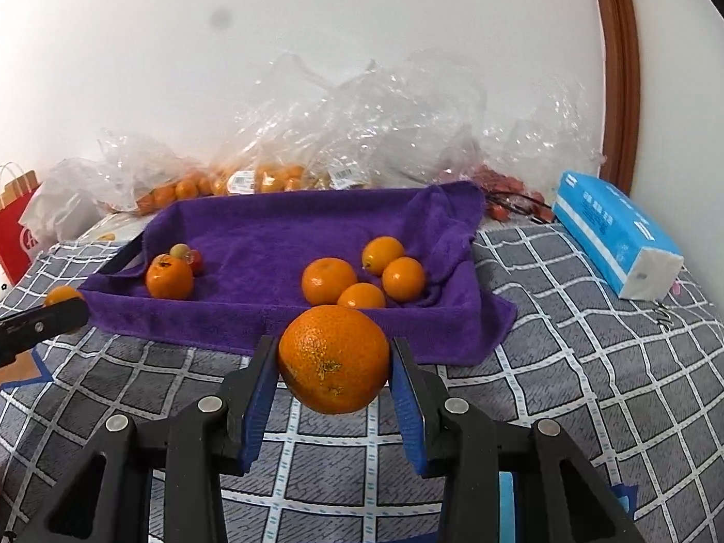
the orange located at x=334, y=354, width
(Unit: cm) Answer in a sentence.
The orange located at x=334, y=354 has a width of 3.9 centimeters.
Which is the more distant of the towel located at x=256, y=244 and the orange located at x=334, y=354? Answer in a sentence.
Checking the towel located at x=256, y=244 against the orange located at x=334, y=354, the farther from the camera turns out to be the towel.
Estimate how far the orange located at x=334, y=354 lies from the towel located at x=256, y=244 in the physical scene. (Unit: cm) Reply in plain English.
Straight-line distance, the towel located at x=256, y=244 to the orange located at x=334, y=354: 24.9 centimeters.
